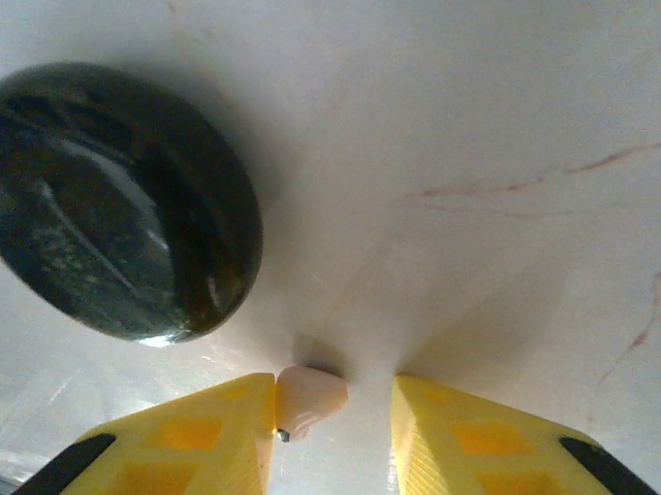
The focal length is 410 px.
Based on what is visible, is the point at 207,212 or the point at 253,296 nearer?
the point at 207,212

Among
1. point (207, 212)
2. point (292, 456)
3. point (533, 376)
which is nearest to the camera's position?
point (207, 212)

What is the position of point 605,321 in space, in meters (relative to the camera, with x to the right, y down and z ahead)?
(0.046, 0.012, 0.067)

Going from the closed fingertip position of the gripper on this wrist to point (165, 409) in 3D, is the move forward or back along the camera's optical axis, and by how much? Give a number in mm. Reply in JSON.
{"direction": "back", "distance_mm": 22}

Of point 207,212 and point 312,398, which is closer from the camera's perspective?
point 207,212

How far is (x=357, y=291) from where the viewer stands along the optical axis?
0.078 meters

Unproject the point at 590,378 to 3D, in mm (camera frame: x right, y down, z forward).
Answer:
(49, 25, 75)

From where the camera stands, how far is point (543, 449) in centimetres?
6.0

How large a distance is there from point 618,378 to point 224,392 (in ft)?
0.242

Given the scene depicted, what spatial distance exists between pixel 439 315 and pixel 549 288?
0.063 ft

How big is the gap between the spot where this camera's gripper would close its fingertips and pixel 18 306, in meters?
0.096

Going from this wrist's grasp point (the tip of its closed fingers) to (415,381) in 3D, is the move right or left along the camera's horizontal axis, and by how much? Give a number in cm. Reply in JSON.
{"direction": "right", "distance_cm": 1.7}

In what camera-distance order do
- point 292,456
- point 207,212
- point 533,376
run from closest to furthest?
point 207,212 → point 533,376 → point 292,456

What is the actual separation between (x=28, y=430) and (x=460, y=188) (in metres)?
0.215

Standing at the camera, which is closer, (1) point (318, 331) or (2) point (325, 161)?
(2) point (325, 161)

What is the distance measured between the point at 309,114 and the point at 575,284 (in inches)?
1.96

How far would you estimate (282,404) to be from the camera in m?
0.086

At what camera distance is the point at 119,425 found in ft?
0.219

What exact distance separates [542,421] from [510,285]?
0.078ft

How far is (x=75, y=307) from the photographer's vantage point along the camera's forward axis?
0.225 feet

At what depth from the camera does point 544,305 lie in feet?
0.225

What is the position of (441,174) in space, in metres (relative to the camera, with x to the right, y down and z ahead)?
(0.017, -0.011, 0.060)

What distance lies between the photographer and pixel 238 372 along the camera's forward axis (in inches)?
4.17

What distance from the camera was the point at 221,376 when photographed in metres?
0.109

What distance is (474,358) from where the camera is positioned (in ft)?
0.263

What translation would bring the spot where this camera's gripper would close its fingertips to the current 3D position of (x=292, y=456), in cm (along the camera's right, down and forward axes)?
(-1.2, 3.1, 3.2)

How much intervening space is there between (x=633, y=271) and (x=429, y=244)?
0.031 m
